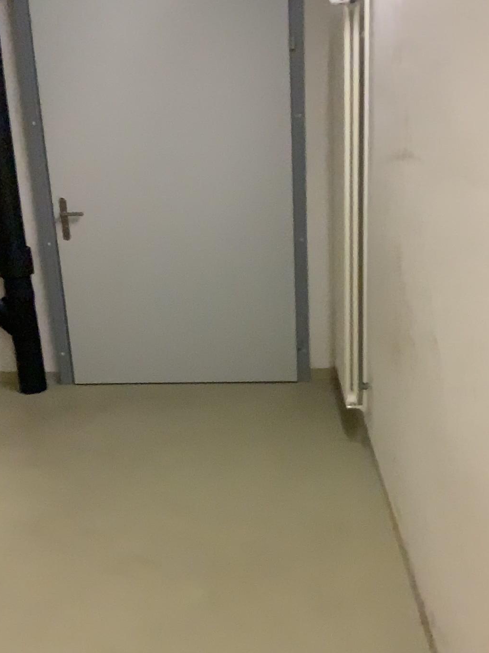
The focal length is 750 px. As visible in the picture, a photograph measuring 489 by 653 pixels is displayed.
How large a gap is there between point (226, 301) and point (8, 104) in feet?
5.16

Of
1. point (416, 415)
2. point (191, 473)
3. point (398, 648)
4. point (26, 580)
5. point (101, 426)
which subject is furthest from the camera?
point (101, 426)

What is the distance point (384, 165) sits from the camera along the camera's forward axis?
268cm

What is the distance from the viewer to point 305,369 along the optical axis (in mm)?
4401

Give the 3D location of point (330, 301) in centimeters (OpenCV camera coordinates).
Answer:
(49, -14, 424)

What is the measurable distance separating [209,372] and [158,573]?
194cm

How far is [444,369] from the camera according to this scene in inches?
74.8

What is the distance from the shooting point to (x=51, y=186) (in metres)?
4.26

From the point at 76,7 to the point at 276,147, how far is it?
4.10 feet

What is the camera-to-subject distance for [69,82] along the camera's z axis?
4086 millimetres

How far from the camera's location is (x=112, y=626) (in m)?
2.29

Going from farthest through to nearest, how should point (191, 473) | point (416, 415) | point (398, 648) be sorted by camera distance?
point (191, 473) > point (416, 415) > point (398, 648)

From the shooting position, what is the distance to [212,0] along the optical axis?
12.8ft

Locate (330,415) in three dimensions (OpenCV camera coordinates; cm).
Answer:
(45, 47, 390)

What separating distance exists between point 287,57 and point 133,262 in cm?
139

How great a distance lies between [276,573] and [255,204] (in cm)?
222

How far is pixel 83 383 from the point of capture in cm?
451

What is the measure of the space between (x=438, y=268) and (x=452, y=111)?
404 mm

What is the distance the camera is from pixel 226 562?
103 inches

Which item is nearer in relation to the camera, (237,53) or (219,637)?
(219,637)

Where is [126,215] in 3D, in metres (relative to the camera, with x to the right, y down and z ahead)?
(-0.66, -0.62, 4.24)

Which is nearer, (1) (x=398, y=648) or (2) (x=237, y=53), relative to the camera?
(1) (x=398, y=648)
